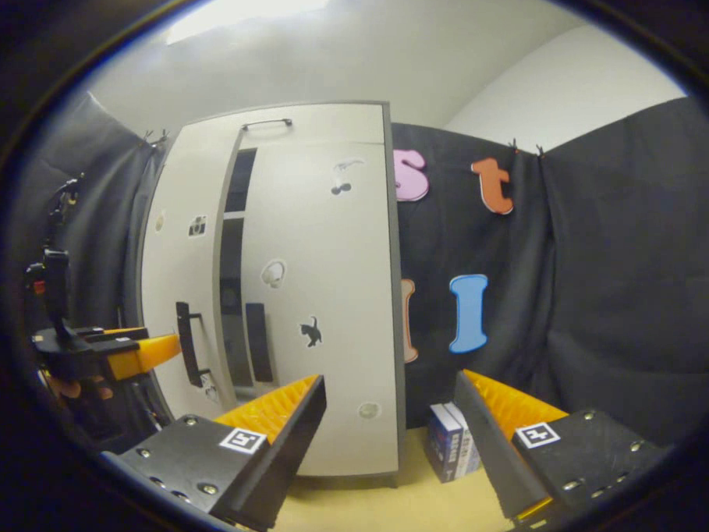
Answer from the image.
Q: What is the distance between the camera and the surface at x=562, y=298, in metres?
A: 0.589 m
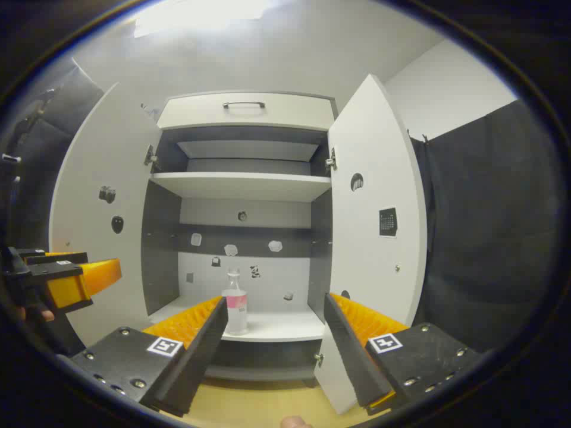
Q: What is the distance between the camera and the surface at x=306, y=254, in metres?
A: 0.691 m
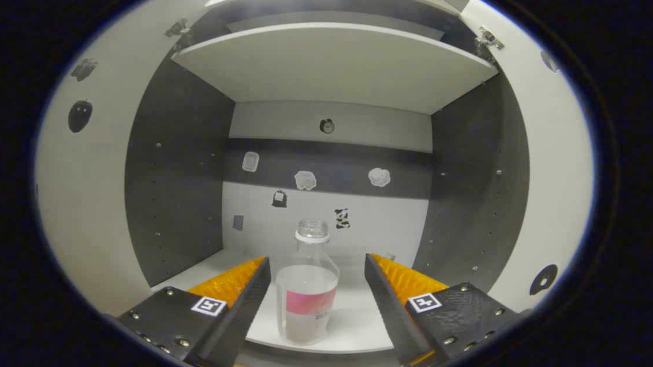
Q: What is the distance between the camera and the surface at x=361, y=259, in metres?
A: 0.405 m
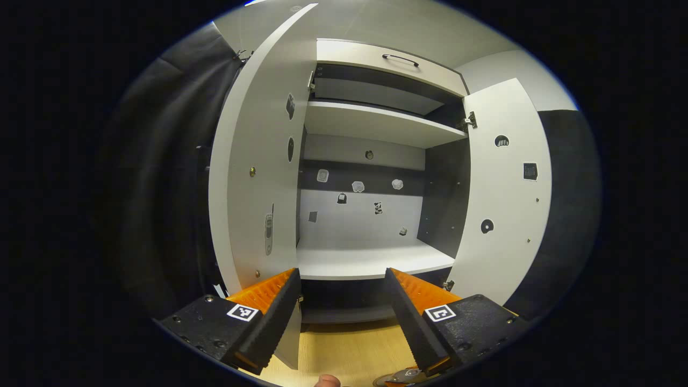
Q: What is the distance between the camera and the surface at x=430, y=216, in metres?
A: 0.619 m
